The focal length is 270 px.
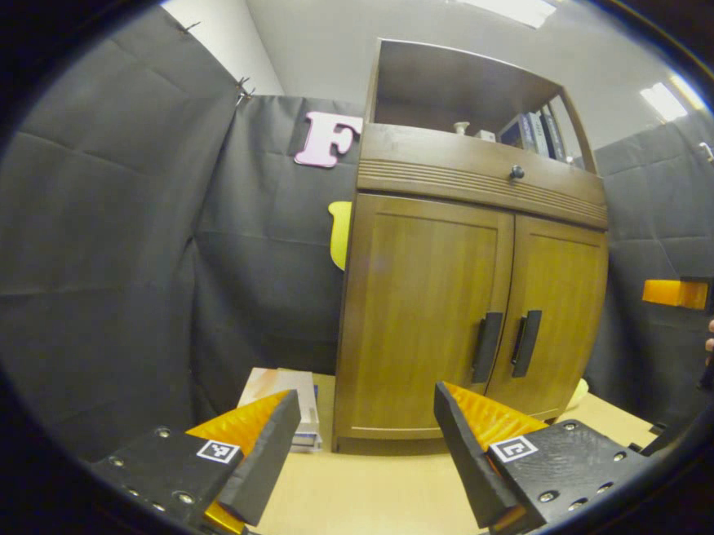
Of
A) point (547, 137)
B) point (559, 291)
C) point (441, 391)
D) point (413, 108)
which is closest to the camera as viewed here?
point (441, 391)

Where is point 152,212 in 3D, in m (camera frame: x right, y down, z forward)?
(-0.677, -0.203, 0.647)

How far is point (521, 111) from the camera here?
0.58m

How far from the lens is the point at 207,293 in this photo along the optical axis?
2.954 feet

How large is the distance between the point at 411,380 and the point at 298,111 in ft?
4.27

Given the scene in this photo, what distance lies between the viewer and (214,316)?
905mm

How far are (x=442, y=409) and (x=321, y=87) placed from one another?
2.78m

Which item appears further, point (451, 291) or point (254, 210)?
point (254, 210)

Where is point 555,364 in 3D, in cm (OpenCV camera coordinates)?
(42.6, 24.2, 40.6)

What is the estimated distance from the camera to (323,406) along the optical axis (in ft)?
2.12

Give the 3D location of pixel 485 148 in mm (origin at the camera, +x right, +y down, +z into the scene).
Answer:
(261, -276, 433)

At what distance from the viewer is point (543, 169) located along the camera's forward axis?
42.2cm

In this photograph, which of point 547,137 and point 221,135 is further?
point 221,135

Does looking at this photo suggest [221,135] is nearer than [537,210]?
No

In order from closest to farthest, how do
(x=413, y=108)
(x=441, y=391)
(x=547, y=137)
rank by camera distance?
(x=441, y=391) < (x=547, y=137) < (x=413, y=108)

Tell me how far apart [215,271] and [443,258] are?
84.8 centimetres

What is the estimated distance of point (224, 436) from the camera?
0.08 meters

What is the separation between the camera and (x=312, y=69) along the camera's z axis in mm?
1682

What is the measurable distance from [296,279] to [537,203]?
84.4 cm

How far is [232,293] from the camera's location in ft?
3.05

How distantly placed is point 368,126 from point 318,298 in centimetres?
72.7

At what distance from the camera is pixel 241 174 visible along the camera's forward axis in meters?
0.95

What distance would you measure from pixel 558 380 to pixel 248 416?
0.62 metres
